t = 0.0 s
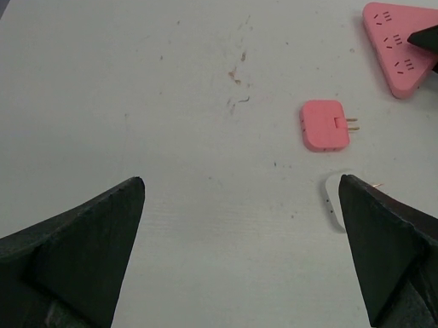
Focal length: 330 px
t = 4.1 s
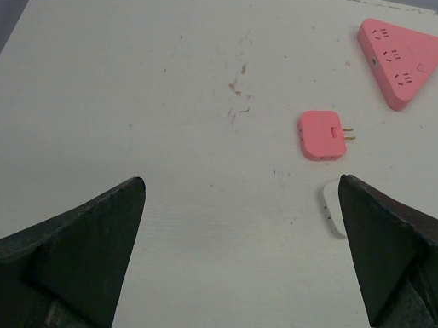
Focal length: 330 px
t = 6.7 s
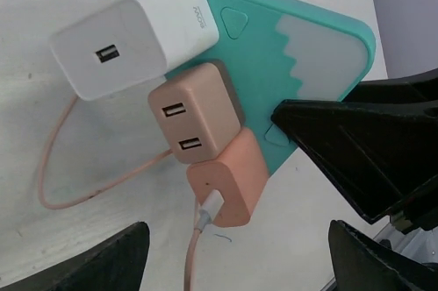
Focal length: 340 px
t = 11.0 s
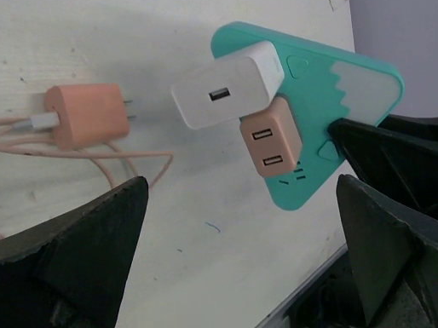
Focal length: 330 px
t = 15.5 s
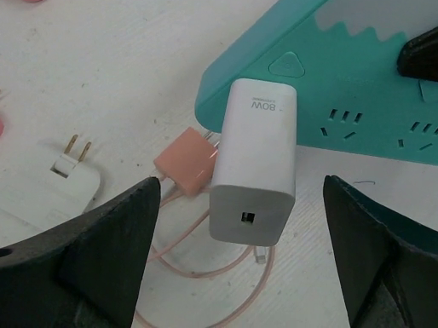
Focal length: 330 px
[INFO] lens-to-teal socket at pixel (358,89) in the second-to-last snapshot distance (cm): 21.6
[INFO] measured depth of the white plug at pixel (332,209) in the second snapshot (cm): 38.2
